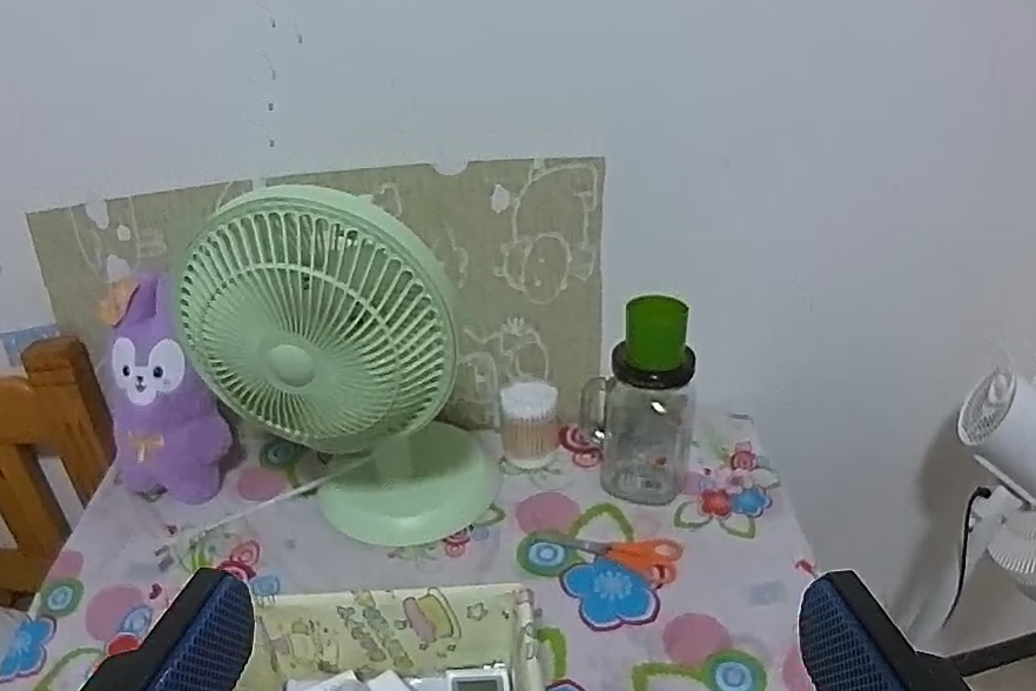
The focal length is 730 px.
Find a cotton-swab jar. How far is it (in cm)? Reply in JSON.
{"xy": [531, 423], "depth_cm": 67.5}
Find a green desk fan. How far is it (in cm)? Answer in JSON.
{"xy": [330, 351], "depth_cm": 46.6}
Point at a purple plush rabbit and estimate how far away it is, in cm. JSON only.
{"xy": [166, 395], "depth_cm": 62.6}
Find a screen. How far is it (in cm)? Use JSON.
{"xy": [479, 689], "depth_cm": 45.6}
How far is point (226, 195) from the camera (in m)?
0.629
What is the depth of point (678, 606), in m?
0.545
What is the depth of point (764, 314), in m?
0.726
